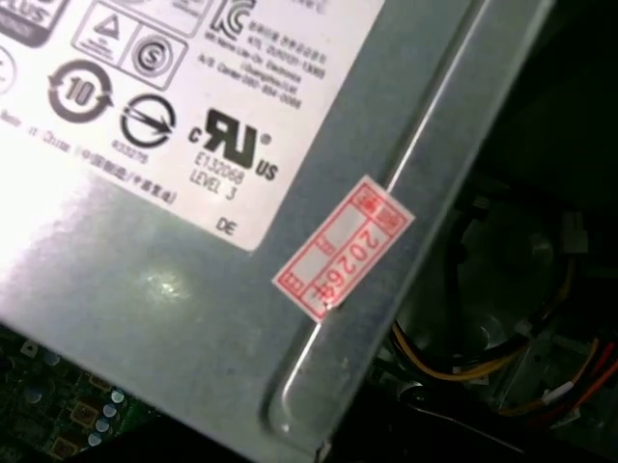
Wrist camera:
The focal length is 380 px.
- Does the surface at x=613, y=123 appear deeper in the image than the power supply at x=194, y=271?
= yes
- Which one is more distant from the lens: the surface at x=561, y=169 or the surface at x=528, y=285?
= surface at x=528, y=285
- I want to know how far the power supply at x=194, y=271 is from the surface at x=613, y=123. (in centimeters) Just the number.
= 13.3
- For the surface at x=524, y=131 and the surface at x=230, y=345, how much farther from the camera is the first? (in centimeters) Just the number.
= 10.1
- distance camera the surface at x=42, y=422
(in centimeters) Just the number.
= 18.0
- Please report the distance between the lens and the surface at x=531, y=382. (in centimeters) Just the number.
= 18.3
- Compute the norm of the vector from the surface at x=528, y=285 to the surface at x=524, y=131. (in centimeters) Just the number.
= 8.6
